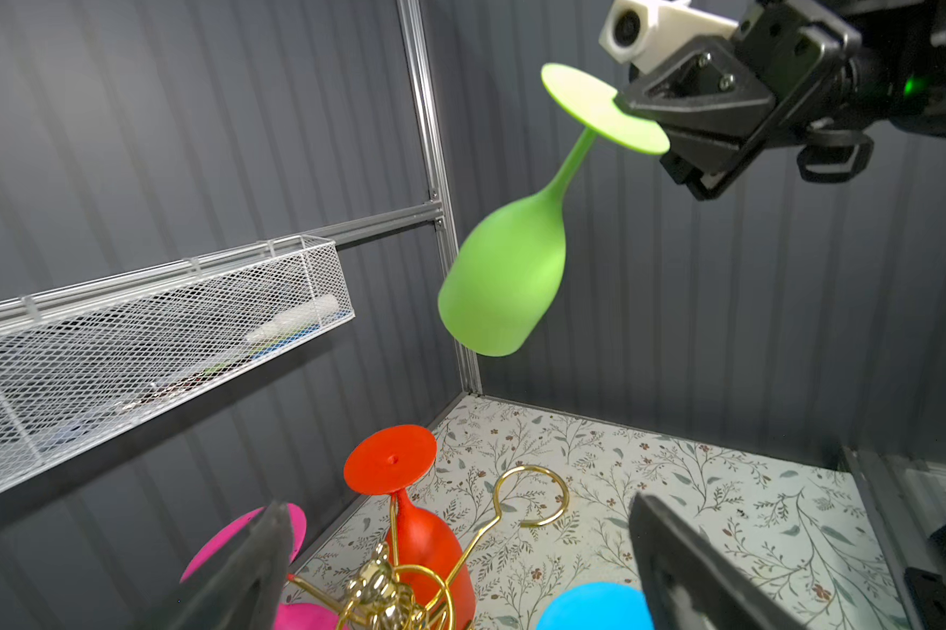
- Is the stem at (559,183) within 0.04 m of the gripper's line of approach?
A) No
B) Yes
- A
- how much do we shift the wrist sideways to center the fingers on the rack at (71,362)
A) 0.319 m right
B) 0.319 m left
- B
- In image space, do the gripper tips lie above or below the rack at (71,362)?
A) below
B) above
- A
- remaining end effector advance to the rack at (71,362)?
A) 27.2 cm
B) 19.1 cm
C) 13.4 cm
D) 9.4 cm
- B
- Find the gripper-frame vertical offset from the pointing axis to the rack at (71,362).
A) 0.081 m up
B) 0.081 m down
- B
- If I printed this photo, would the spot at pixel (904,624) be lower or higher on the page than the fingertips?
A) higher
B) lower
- B
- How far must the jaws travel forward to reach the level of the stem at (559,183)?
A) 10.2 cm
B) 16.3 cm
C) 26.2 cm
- B
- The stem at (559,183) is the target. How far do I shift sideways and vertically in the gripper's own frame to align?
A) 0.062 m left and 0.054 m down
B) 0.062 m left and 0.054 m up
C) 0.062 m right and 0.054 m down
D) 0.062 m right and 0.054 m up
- D
